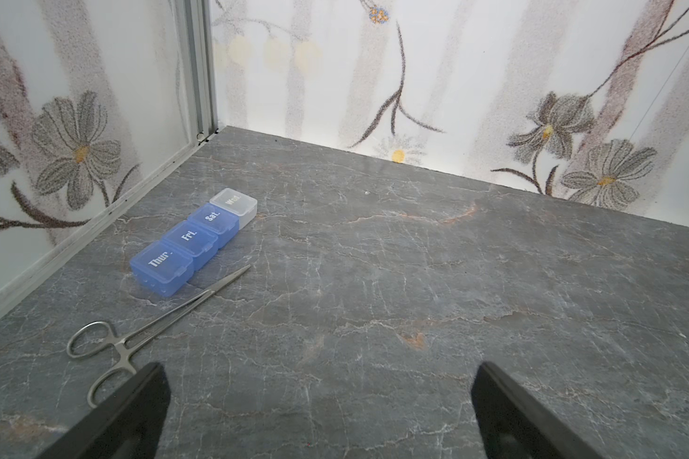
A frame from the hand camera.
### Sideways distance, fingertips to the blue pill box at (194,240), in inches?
3.9 inches to the left

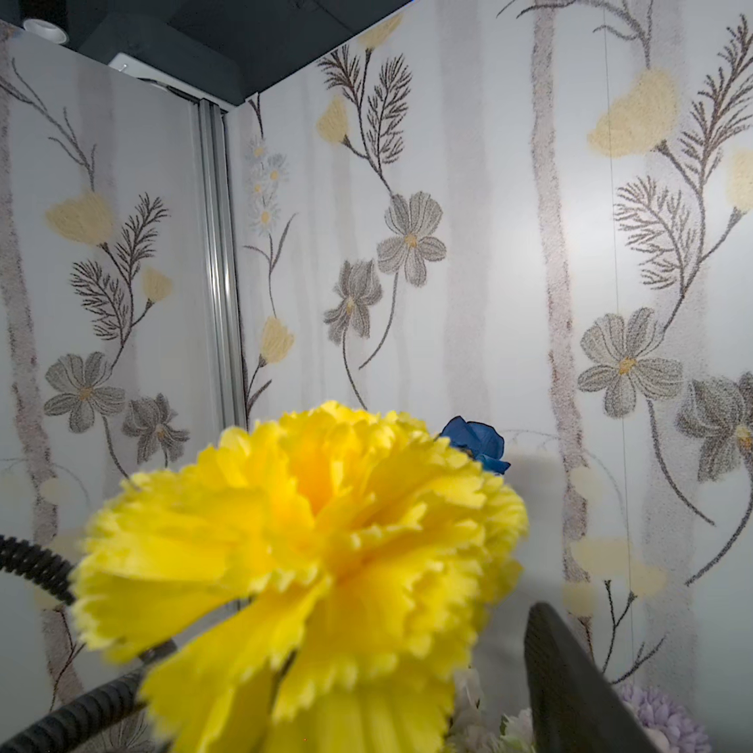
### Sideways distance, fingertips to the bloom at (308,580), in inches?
0.6 inches to the left

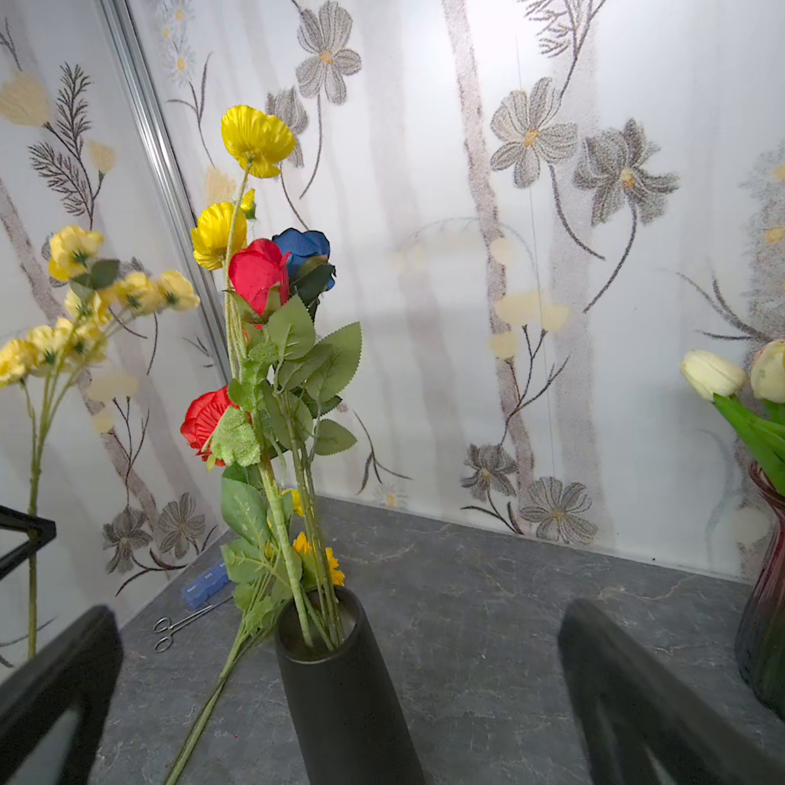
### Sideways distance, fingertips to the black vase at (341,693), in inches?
0.2 inches to the right

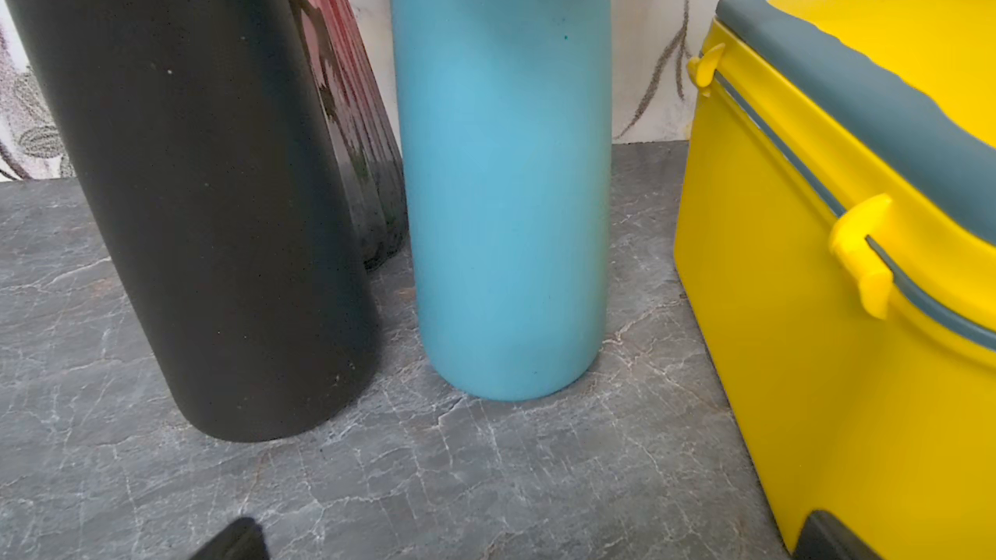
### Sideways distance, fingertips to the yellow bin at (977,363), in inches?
4.2 inches to the right

